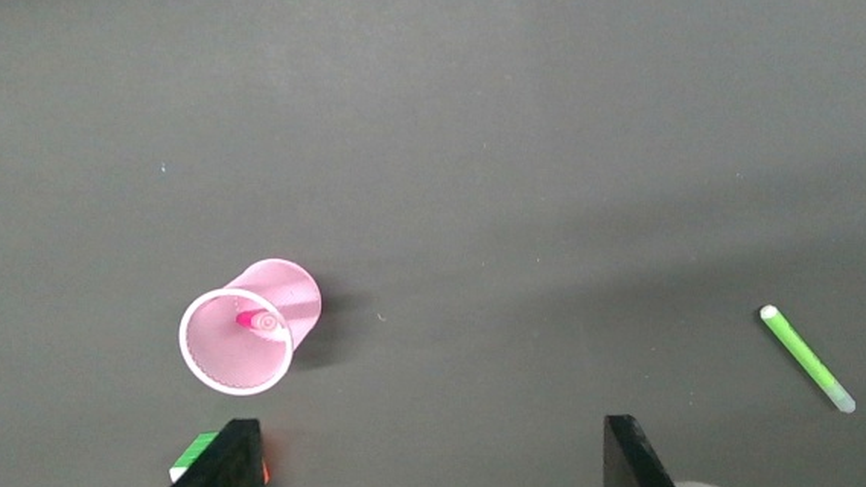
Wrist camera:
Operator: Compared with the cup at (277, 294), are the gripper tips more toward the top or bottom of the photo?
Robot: bottom
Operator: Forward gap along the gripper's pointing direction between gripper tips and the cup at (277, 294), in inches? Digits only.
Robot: 12.6
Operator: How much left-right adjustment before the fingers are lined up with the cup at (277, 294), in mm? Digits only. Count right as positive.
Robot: -150
